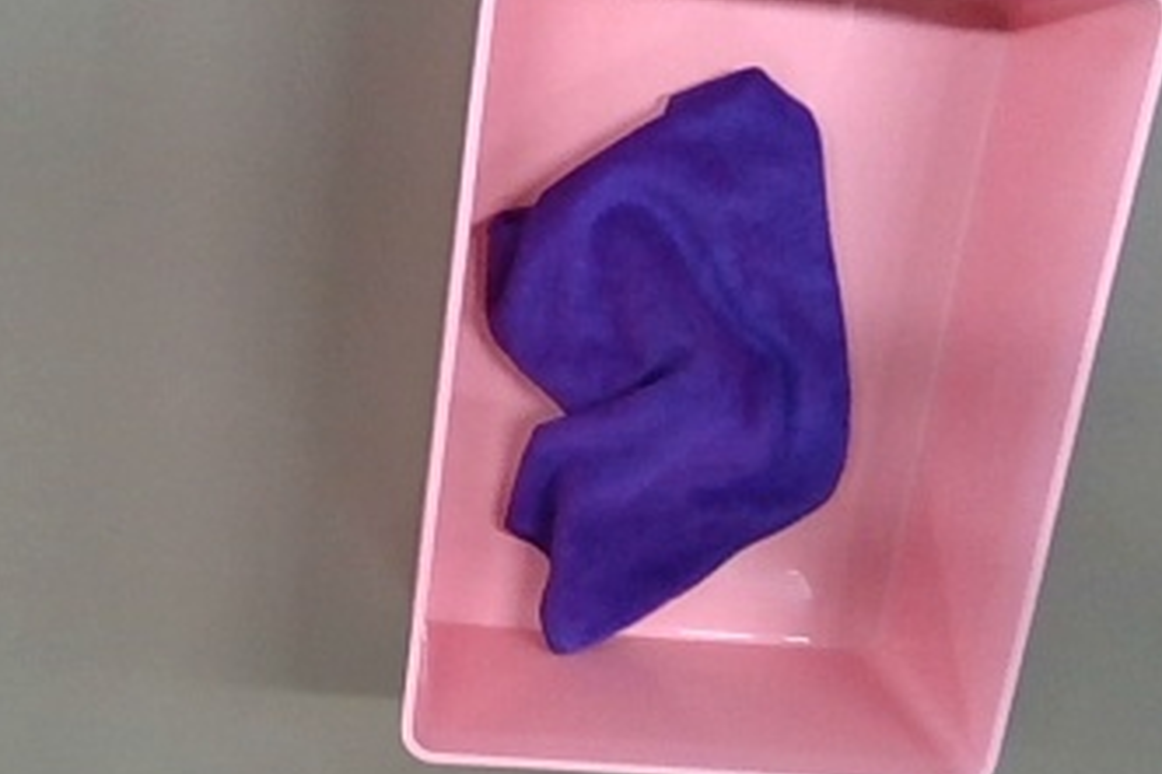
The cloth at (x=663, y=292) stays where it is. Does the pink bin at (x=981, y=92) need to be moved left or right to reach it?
Left
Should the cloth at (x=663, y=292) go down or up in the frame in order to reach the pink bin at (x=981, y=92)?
Up
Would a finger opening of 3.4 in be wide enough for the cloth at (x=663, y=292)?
No
